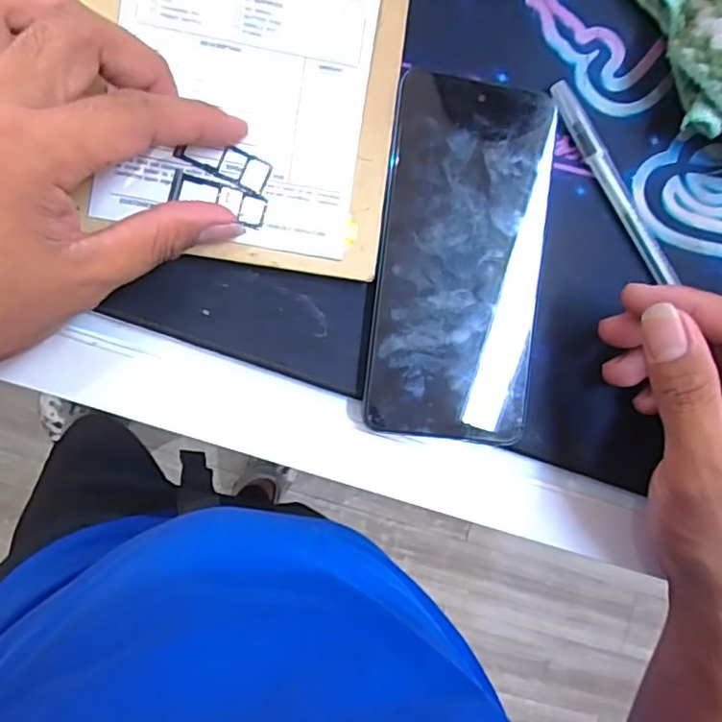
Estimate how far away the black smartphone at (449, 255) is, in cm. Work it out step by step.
Edge pixels: (480, 82), (439, 437)
Actual size parallel to the image plane ≈ 16.1 cm
Size in the image = sqrt((480 - 439)^2 + (437 - 82)^2) = 357 px
Focal length ≈ 610 px
Depth = focal length * actual size / size in the image = 610 * 16.1 / 357 = 27.5 cm
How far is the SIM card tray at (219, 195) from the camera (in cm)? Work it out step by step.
Edge pixels: (172, 182), (264, 215)
Actual size parallel to the image plane ≈ 4.1 cm
Size in the image = sqrt((264 - 172)^2 + (215 - 182)^2) = 98 px
Depth = focal length * actual size / size in the image = 610 * 4.1 / 98 = 25.5 cm
